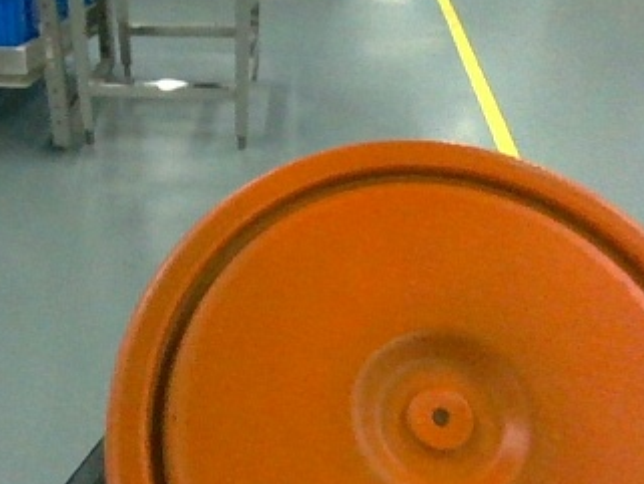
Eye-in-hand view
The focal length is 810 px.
The estimated distance from the point at [237, 235] to the round orange cap @ [436, 420] is 2.3 centimetres.
The Euclidean distance from the point at [522, 312] to the point at [514, 189] measures 1.0 centimetres.
The estimated depth of the round orange cap @ [436, 420] from the camera is 6.9 centimetres.
The point at [514, 189] sits 6.9 centimetres from the camera.
Along the camera's viewing axis, the point at [350, 354] is 6.8 centimetres out.
In this image, the depth of the point at [123, 448] is roughly 6.7 centimetres.
The point at [175, 464] and the point at [123, 448] sit about 0.5 centimetres from each other.
Along the camera's viewing axis, the point at [522, 312] is 6.9 centimetres out.
